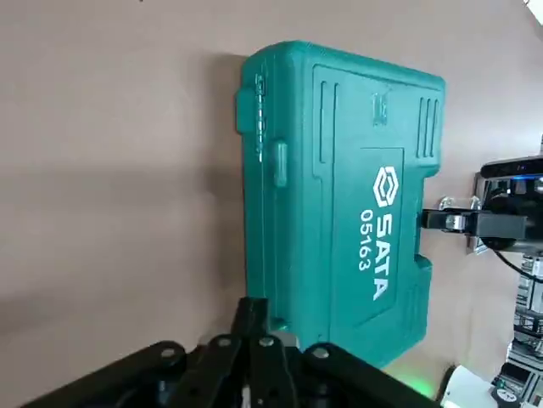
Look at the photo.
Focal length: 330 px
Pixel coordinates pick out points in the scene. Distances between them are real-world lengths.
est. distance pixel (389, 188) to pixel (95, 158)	0.265 m
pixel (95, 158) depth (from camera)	0.227 m
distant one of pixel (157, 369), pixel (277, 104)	pixel (277, 104)
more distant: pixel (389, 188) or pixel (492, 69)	pixel (492, 69)
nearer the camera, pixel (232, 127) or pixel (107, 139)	pixel (107, 139)
